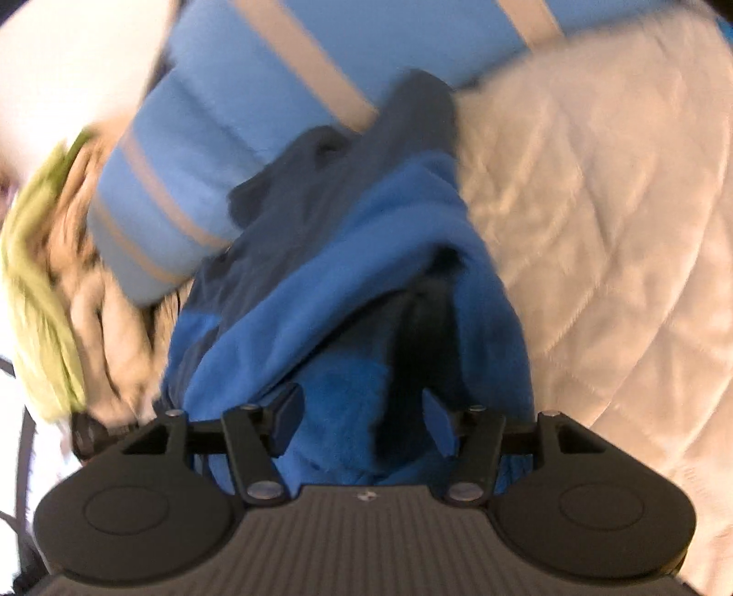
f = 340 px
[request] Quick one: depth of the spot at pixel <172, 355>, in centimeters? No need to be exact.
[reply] 44 centimeters
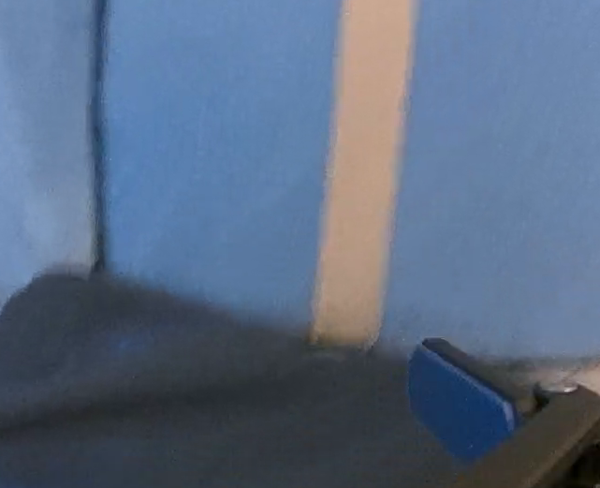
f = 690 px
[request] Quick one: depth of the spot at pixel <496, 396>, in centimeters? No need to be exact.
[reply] 10 centimeters
